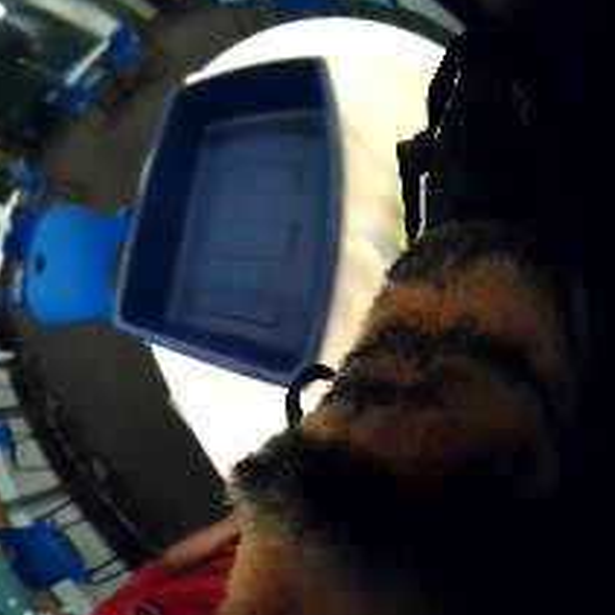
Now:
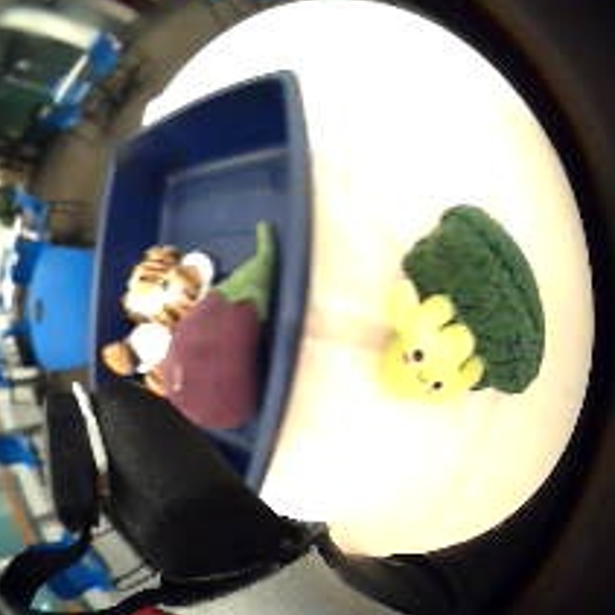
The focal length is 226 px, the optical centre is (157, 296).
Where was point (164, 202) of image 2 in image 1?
[202, 145]
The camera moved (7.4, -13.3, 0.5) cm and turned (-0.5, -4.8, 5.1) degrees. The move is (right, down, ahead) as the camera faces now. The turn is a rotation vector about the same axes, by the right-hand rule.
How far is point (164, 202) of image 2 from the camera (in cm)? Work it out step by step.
Same point in image 1: (202, 145)
Lens distortion: too large to triangulate
Depth by eye ≈ 33.7 cm
